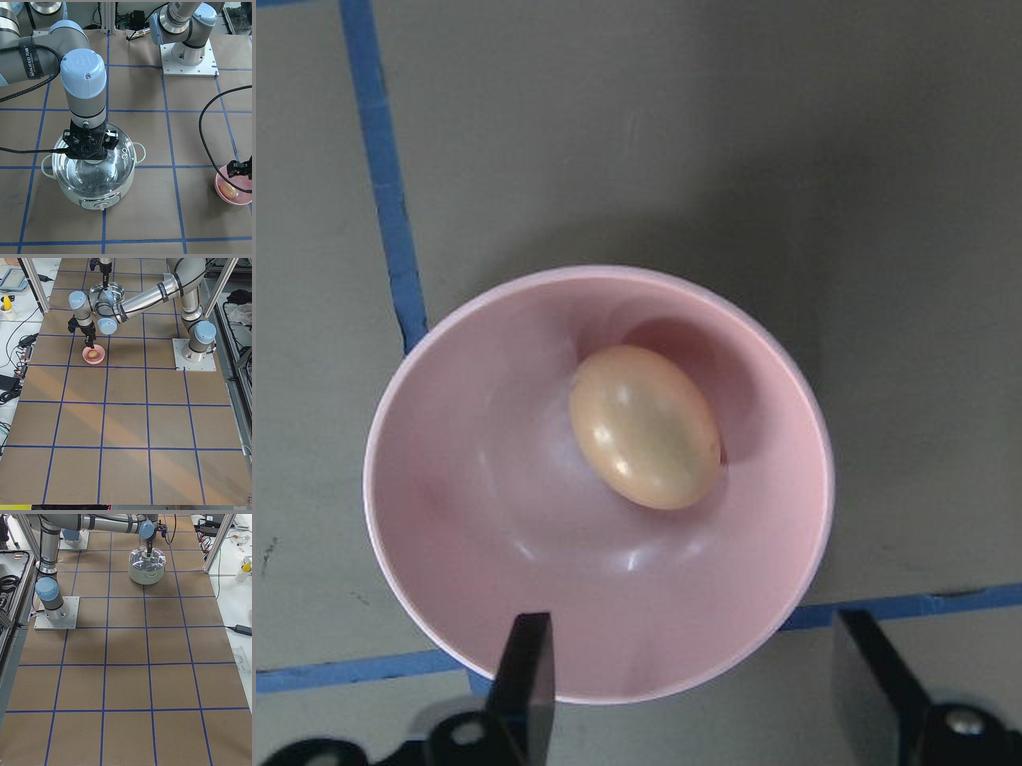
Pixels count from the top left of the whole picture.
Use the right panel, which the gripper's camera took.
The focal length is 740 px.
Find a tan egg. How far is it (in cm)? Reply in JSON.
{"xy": [644, 428], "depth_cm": 22.8}
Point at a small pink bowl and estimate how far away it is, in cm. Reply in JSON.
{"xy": [397, 481], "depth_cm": 22.1}
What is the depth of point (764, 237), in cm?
25.0
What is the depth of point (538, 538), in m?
0.261
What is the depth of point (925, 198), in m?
0.248
